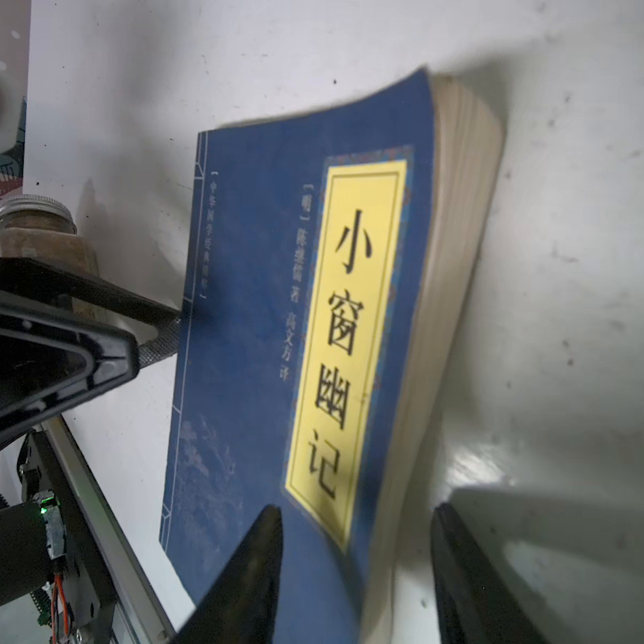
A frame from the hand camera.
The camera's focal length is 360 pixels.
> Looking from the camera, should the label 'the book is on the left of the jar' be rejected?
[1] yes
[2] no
[1]
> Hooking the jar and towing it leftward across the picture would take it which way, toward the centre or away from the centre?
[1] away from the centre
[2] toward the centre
[1]
